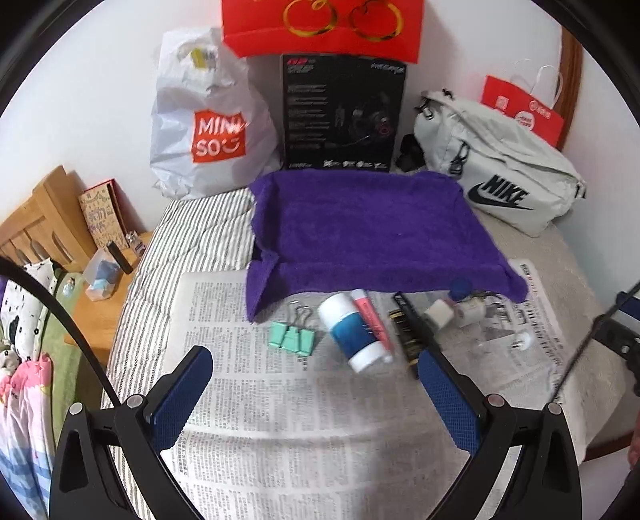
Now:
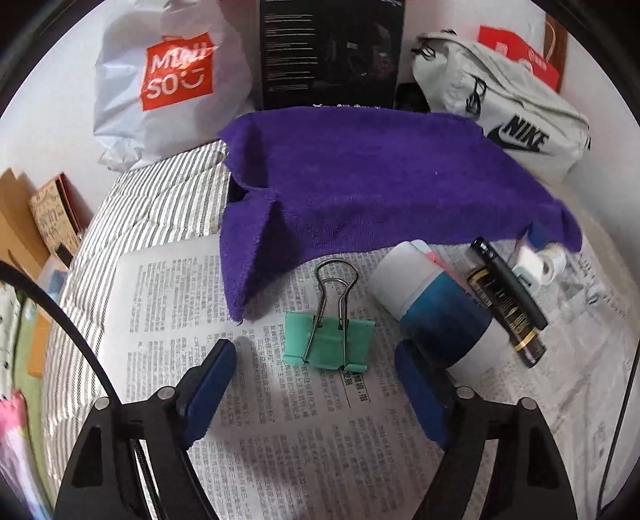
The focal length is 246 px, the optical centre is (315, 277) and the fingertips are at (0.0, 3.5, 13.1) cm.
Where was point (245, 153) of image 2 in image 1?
[264, 215]
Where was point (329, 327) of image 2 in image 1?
[292, 332]
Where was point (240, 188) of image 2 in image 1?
[258, 248]
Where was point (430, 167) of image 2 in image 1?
[398, 229]
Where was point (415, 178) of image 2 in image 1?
[381, 239]
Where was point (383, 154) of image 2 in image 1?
[367, 215]
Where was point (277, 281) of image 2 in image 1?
[274, 304]
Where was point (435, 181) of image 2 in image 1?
[397, 241]
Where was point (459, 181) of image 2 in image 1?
[417, 242]
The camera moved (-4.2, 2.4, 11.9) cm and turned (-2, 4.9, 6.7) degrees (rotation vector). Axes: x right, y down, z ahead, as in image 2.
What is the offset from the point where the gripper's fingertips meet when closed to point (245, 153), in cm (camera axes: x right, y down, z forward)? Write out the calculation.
Same point in image 1: (264, 215)
Lens distortion: too large to triangulate
Estimated depth ~ 18.0 cm
Right of the camera ~ -5.9 cm
Down from the camera ~ -10.3 cm
Offset = (right, down, depth) - fingertips = (-5.9, -10.3, 18.0) - (0.0, 3.5, 13.1) = (-5.9, -13.8, 4.9) cm
Is that point where the fingertips would close? no
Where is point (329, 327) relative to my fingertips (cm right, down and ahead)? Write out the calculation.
Same point in image 1: (292, 332)
Lens distortion: small
With the camera's turn undone = (292, 332) rotated by (2, -4.9, -6.7) degrees = (277, 327)
Parallax in x = 277 - 329 = -52 px
Pixels from centre = 277 - 315 = -38 px
Depth = (focal length * move right - pixels from centre * move ahead) / parallax = (246 * (-4.2) - (-38) * 11.9) / (-52) = (-1033.2 - (-452.2)) / (-52) = -581 / (-52) = 11.2 cm
Right of the camera = (x - centre x) * depth / focal length = (329 - 315) * 11.2 / 246 = 0.6 cm
Down from the camera = (y - centre y) * depth / focal length = (327 - 277) * 11.2 / 246 = 2.3 cm
Offset = (right, down, depth) - fingertips = (0.6, 2.3, 11.2) - (0.0, 3.5, 13.1) = (0.6, -1.2, -1.9) cm
Is that point where the fingertips would close? maybe
